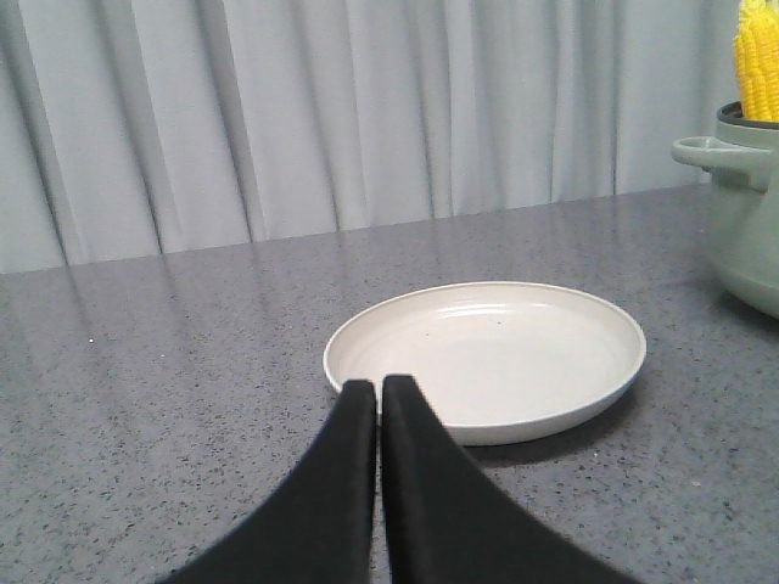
Operator: Would the gripper's fingertips need to travel more than 30cm in a straight line to reach the corn cob?
Robot: Yes
Operator: In this photo, would you say the corn cob is down or up from the white plate at (515, 361)?
Robot: up
Operator: Horizontally in the photo, is the path from the white plate at (515, 361) to the corn cob to the right or to the left?
Robot: right
